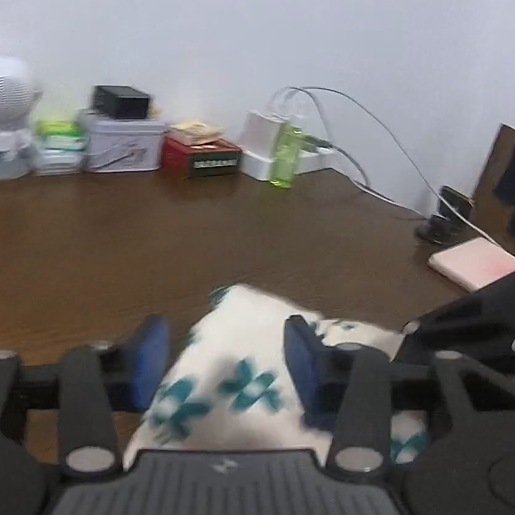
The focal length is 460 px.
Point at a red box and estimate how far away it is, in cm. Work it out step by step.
Location: (218, 158)
Opposite edges: (161, 155), (240, 160)
Span in pixels = √((240 - 161)² + (160 - 155)²) = 79 px
Real span ≈ 10.8 cm
Depth = focal length × real span / span in pixels = 460 × 10.8 / 79 = 62.9 cm
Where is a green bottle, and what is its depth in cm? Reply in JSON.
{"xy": [289, 141], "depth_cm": 61.8}
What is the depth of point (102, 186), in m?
0.50
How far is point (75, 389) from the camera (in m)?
0.08
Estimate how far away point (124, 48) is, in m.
0.56
